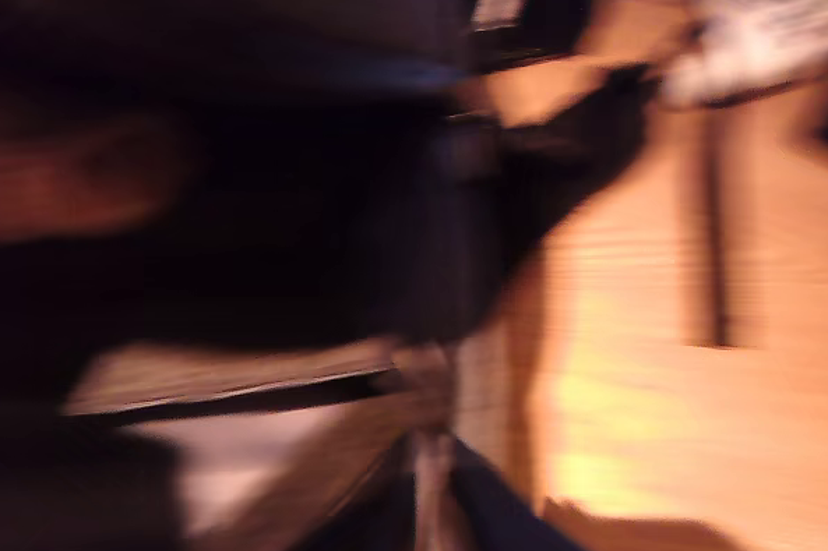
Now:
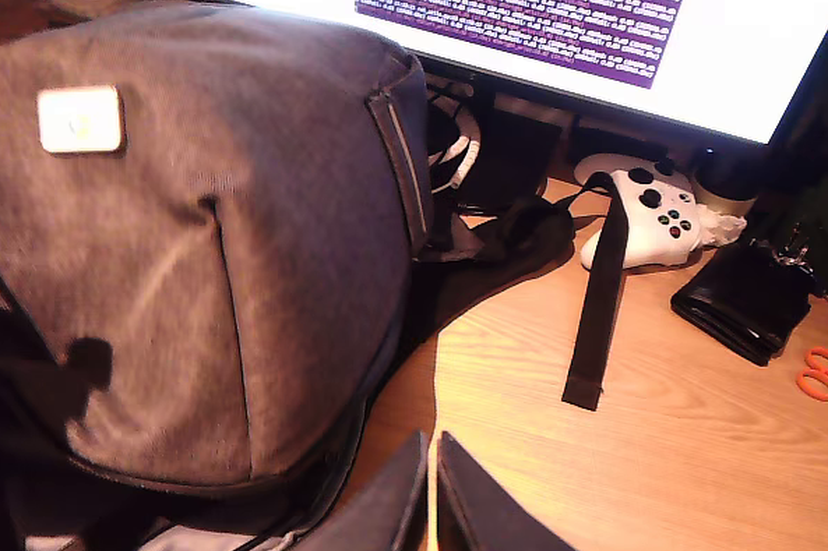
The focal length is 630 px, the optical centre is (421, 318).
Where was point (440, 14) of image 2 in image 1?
out of view
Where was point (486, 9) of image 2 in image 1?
out of view
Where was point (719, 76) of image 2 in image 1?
out of view
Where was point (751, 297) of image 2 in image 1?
out of view
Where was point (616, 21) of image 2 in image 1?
out of view
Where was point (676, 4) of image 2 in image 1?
out of view
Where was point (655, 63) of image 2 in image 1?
out of view
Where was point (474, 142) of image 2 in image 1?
out of view
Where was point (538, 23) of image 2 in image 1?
out of view
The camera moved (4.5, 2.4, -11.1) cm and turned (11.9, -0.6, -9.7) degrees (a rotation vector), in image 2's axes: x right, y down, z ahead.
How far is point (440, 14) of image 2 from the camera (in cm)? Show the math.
Match in image 1: out of view, so can't triangulate
Depth ≈ 55.6 cm
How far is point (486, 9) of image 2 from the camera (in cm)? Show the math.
Match in image 1: out of view, so can't triangulate
Depth ≈ 53.6 cm
